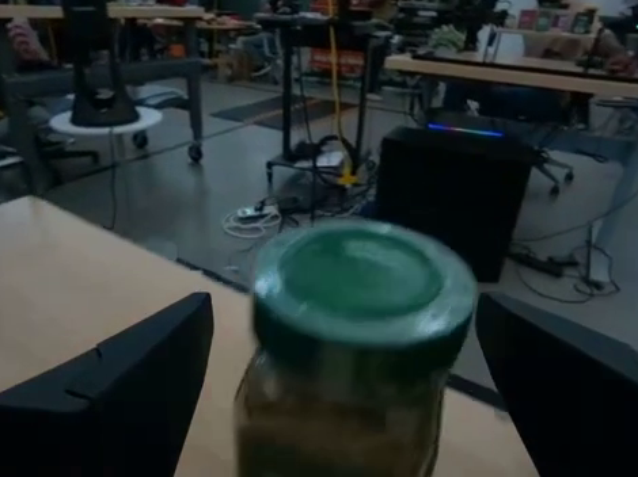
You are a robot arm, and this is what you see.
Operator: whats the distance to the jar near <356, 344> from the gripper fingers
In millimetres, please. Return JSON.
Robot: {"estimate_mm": 39}
